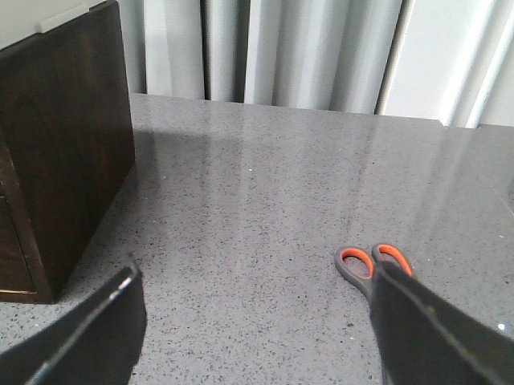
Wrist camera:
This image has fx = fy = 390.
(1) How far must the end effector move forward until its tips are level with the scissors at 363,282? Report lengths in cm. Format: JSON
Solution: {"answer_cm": 22.2}
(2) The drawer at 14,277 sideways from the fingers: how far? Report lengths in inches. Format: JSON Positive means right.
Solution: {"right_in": -7.8}
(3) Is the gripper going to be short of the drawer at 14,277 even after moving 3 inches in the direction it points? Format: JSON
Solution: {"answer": true}
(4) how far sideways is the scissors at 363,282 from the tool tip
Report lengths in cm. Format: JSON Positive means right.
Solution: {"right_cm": 10.2}
